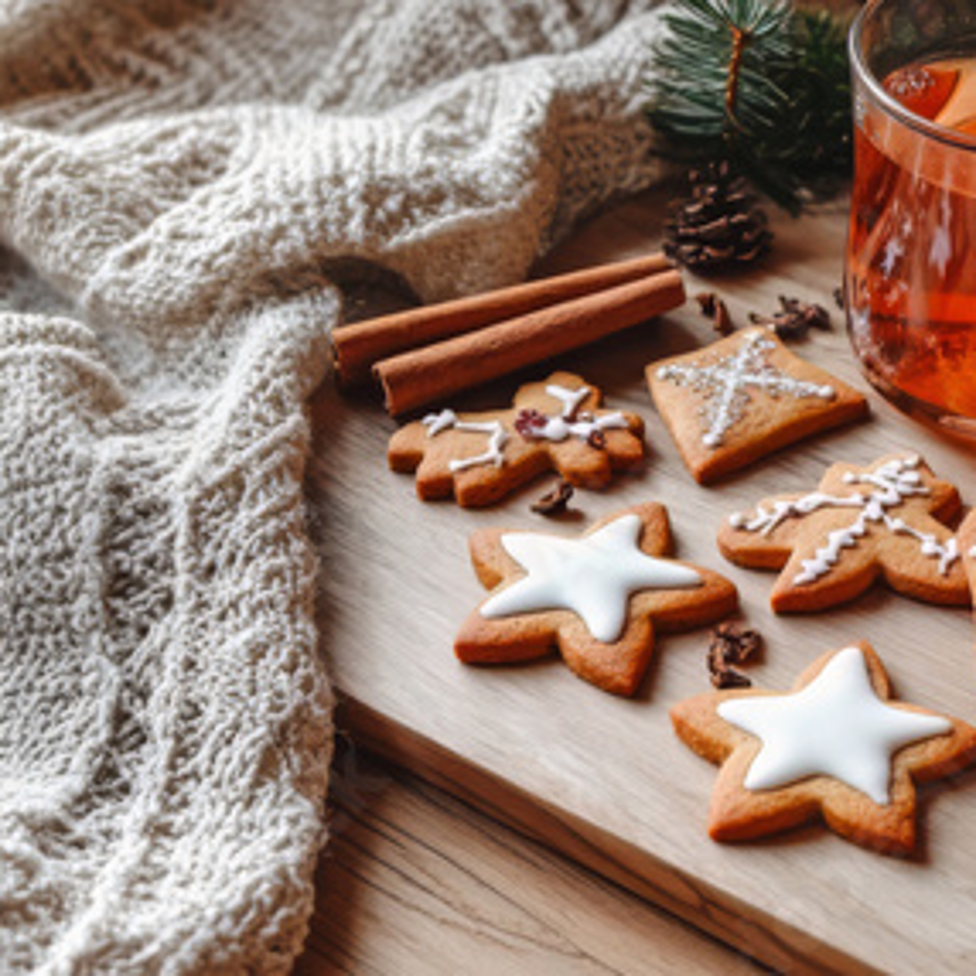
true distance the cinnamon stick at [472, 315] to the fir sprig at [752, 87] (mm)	92
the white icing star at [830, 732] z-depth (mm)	488
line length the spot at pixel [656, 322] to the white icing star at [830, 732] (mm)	141
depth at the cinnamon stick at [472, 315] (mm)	579
